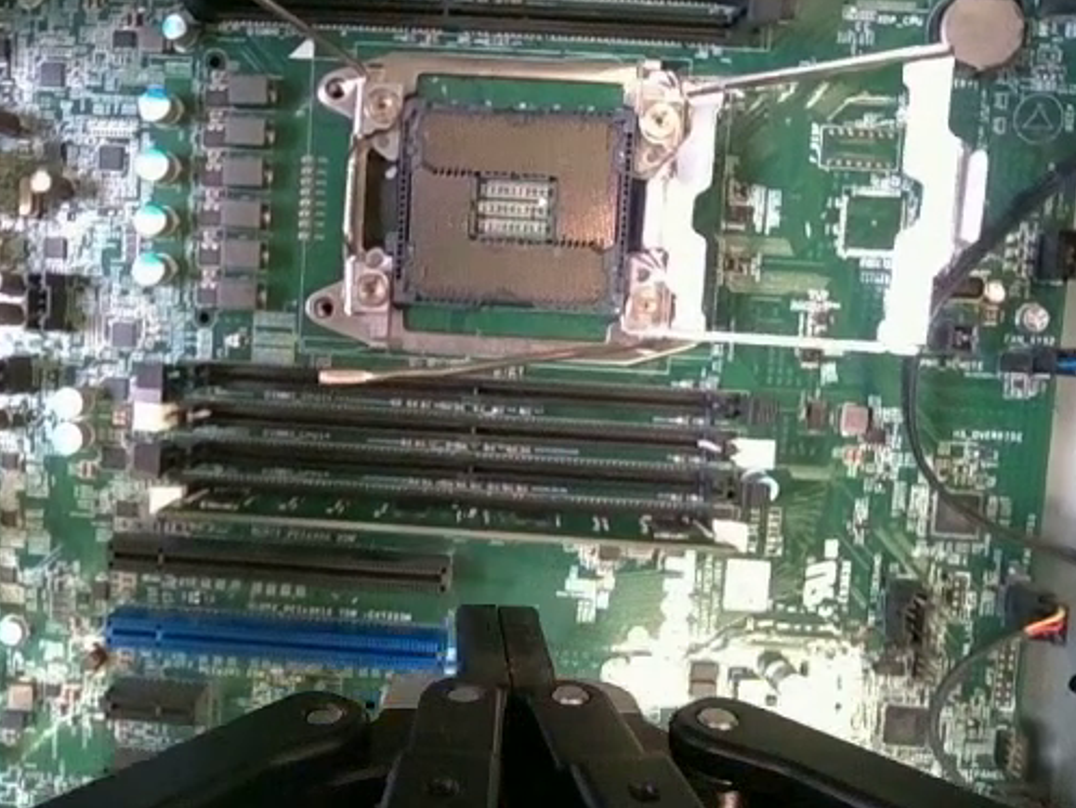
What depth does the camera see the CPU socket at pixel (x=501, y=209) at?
Estimated at 21.8 centimeters.

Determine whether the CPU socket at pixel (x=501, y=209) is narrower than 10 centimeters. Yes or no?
Yes

